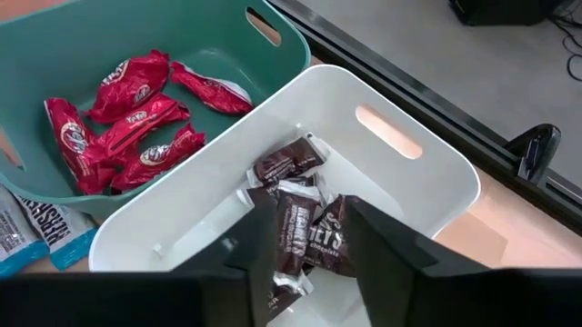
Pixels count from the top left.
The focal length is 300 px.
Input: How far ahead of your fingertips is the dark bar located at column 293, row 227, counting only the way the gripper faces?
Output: The dark bar located at column 293, row 227 lies ahead of the gripper tips, along the gripper axis, by 8 centimetres.
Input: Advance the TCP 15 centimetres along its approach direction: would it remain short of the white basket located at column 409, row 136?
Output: No.
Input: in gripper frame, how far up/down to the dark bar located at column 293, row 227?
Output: The TCP, moving up or down in the gripper frame to center on the dark bar located at column 293, row 227, needs to go 6 centimetres down.
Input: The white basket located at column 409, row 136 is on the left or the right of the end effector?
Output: To bring the tool in line with the white basket located at column 409, row 136, nudge it right.
